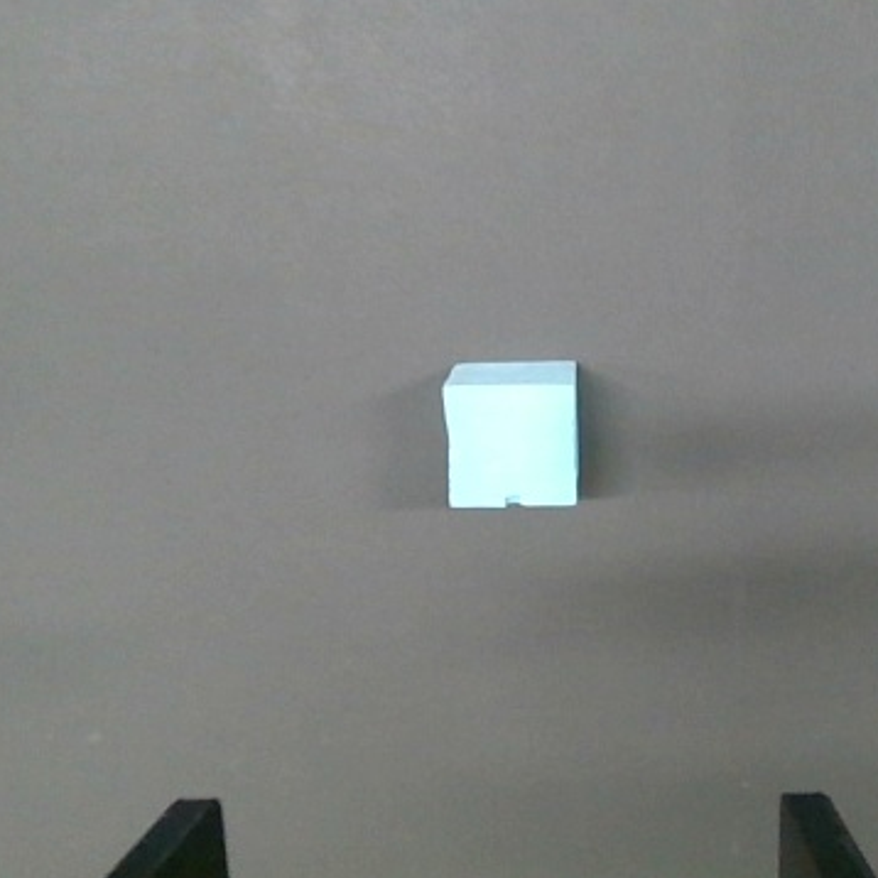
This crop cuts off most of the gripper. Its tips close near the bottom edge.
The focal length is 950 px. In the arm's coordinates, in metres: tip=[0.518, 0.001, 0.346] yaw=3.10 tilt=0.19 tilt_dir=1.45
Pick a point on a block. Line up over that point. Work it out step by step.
Block: pixel (513, 427)
Going straight down, the gripper lands at: (552, 462)
Error right in the image ≈ -0.018 m
Error up in the image ≈ 0.016 m
Image right, in the arm's axes = (cos(yaw), sin(yaw)) = (cos(3.10), sin(3.10)) = (-0.999, 0.042)
Image up, in the arm's axes = (-sin(yaw), cos(yaw)) = (-0.042, -0.999)
Move = error right · image right + error up · image up = -0.018 · (-0.999, 0.042) + 0.016 · (-0.042, -0.999) = (0.017, -0.017) m
Target = tip + move = (0.518, 0.001) + (0.017, -0.017) = (0.535, -0.016) m
Distance to move = √(0.017² + (-0.017)²) = 0.024 m
Already lined up (within 0.02 m)? 0.024 ≥ 0.02, so no
